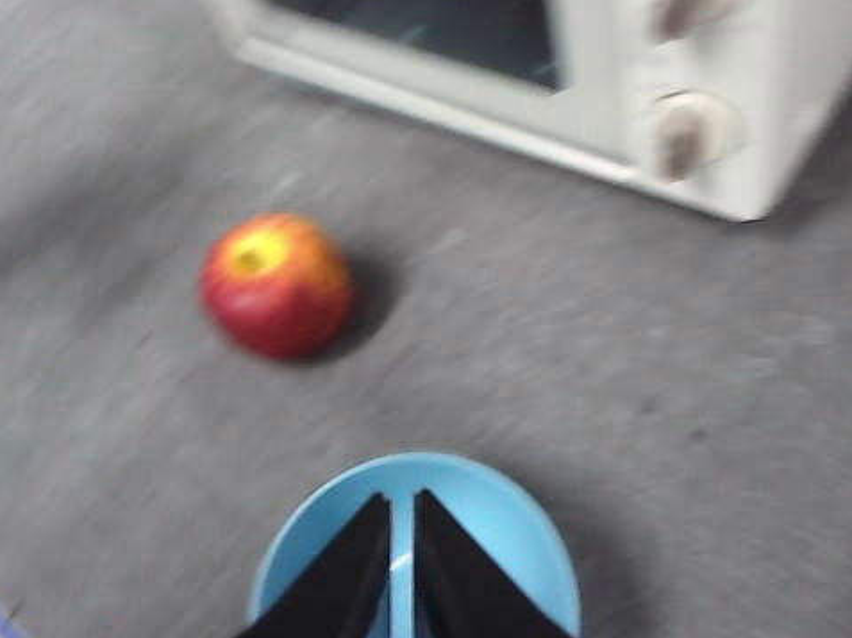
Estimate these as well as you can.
<question>will need to grip the apple at (x=279, y=283), how wide is it
No need to be exact.</question>
<answer>70 mm.</answer>
